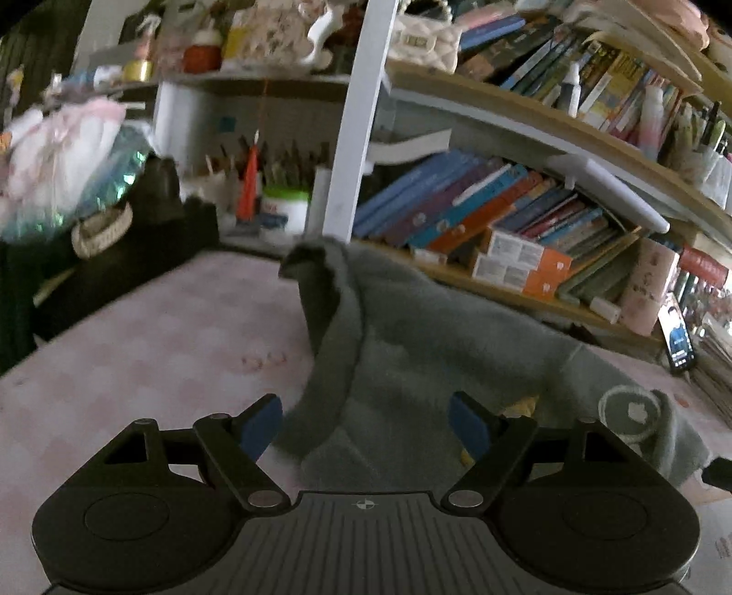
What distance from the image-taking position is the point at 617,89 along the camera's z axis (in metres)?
0.38

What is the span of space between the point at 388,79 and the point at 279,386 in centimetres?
47.3

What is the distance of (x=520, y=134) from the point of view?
525mm

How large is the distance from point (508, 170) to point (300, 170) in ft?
1.33

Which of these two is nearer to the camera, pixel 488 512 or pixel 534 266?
pixel 488 512

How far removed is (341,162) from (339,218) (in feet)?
0.27

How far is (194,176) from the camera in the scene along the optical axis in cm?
61.5

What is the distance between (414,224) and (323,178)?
6.60 inches

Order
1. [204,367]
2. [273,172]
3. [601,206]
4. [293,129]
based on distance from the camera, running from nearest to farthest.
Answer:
1. [204,367]
2. [601,206]
3. [273,172]
4. [293,129]

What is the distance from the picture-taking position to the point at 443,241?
0.54m

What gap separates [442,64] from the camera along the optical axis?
37.9 cm

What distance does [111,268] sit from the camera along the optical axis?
319mm

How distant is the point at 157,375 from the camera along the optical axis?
233 millimetres

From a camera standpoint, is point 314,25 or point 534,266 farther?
point 534,266

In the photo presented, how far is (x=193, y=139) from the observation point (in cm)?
63.5

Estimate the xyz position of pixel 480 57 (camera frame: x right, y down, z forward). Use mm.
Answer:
(181, -410, 406)

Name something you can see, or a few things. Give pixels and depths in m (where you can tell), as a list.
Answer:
- white upright post (362, 119): 0.408 m
- grey sweatshirt (435, 334)
- long bookshelf (526, 119): 0.447 m

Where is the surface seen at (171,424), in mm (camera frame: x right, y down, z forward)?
(-133, 75, 196)
